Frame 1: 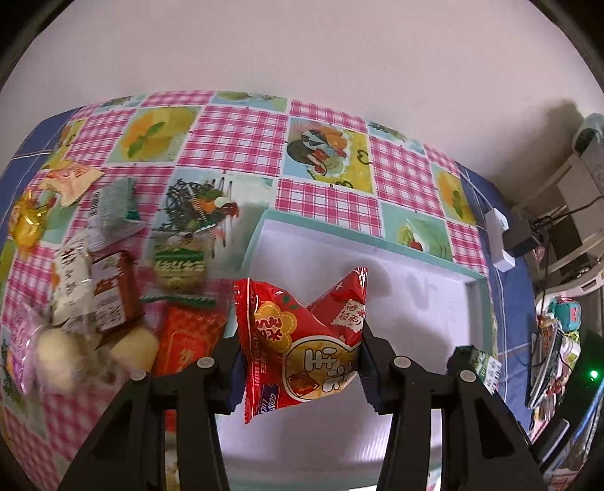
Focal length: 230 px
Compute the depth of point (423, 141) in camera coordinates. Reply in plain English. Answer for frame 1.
From where the picture was taken, point (423, 141) is about 35.8 cm away.
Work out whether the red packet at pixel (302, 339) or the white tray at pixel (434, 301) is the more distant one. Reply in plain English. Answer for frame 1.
For the red packet at pixel (302, 339) versus the white tray at pixel (434, 301), the deeper object is the white tray.
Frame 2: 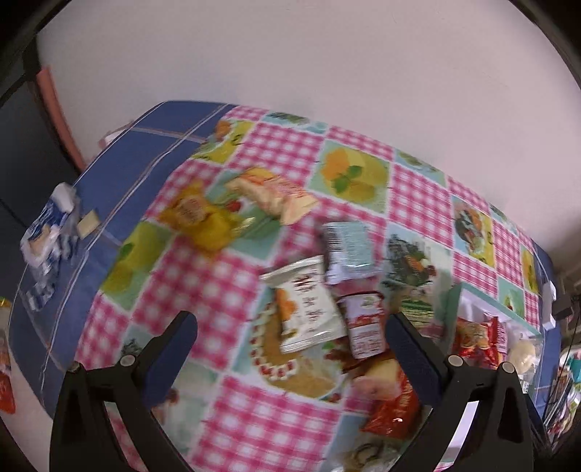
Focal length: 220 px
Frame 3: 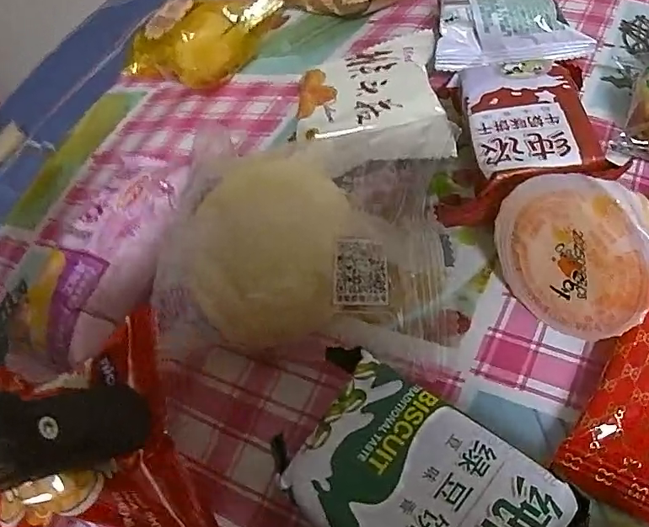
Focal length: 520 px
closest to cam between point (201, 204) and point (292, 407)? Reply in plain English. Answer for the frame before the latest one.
Of point (201, 204) and point (292, 407), nearest the camera position is point (292, 407).
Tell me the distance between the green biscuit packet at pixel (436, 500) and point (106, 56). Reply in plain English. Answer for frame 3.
The actual distance between the green biscuit packet at pixel (436, 500) and point (106, 56) is close to 45.0 cm.
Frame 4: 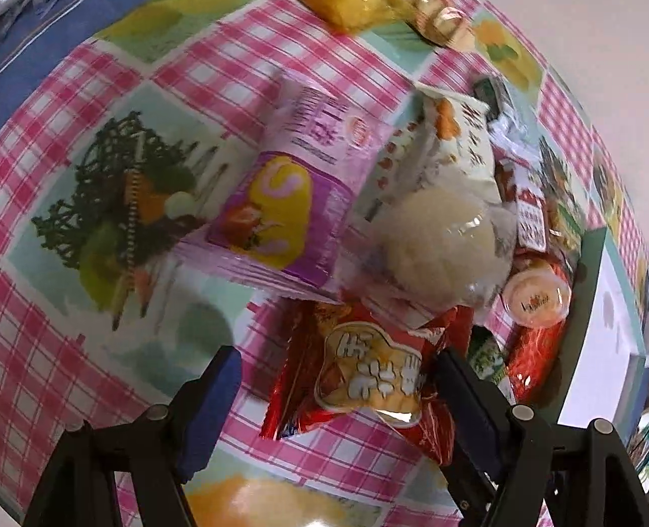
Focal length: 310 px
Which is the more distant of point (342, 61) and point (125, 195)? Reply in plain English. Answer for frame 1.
Of point (342, 61) and point (125, 195), the more remote from the camera is point (342, 61).
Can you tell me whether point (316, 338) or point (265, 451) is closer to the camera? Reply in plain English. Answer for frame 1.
Between point (316, 338) and point (265, 451), the one closer to the camera is point (316, 338).
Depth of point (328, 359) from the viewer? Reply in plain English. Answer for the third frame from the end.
The estimated depth of point (328, 359) from the camera is 20.5 cm.
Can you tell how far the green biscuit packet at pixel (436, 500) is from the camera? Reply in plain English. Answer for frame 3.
The green biscuit packet at pixel (436, 500) sits 9.9 cm from the camera.
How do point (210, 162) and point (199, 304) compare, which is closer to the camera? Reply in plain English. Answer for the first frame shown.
Between point (199, 304) and point (210, 162), the nearer to the camera turns out to be point (199, 304).
